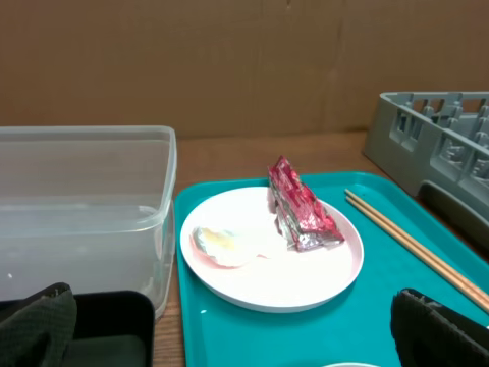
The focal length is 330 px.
An arrow in the image starts at the pale scrap @ 220,245 and ends at the wrapper @ 304,209. Ignoring vertical movement, which way does it point, right or left? right
From the camera's view, which side of the wrapper @ 304,209 should I push, right or left, to slide it away from the pale scrap @ 220,245? left
